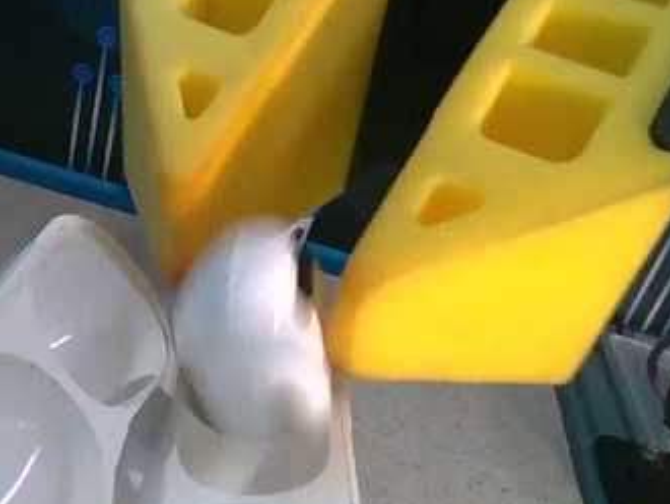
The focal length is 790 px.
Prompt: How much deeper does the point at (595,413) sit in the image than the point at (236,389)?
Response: ~54.2 cm.

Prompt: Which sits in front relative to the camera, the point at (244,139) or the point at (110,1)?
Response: The point at (244,139).

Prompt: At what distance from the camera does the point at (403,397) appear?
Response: ~56.2 cm.

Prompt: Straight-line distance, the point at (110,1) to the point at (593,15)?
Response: ~69.1 cm.

